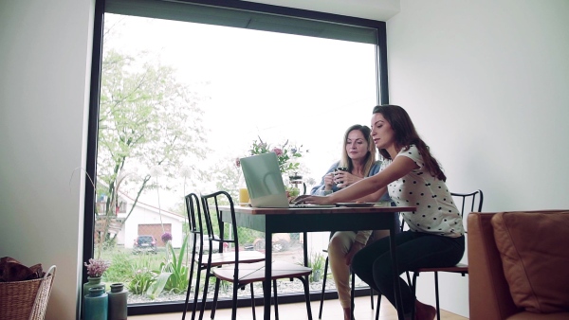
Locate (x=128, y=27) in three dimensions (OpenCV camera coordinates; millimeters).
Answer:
(-1205, -1022, 3207)

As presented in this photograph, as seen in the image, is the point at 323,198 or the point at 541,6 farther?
the point at 541,6

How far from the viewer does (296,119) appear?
3.58 m

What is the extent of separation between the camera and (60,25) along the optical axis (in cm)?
280

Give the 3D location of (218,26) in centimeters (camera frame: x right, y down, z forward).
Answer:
(-55, -112, 346)

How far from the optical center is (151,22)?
3.27 m

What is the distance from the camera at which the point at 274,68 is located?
3.59 metres

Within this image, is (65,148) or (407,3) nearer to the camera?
(65,148)

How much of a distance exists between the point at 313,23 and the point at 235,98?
103 centimetres

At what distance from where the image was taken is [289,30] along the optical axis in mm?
3658

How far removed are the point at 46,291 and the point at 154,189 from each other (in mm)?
1006

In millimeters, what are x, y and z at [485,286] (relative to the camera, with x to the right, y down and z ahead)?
(674, 425, 1395)

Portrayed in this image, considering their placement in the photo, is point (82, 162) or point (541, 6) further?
point (82, 162)

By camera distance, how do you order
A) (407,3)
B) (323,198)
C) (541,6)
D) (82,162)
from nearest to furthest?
1. (323,198)
2. (541,6)
3. (82,162)
4. (407,3)

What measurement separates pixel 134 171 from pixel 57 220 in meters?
0.62

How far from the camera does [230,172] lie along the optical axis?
3.31 metres

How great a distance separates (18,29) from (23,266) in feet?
5.06

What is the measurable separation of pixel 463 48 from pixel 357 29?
1211mm

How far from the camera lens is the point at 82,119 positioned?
9.05 feet

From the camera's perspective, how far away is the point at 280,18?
362 cm

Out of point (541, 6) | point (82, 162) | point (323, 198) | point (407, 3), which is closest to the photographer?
point (323, 198)

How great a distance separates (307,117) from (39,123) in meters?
2.02

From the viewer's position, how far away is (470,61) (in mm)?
2814
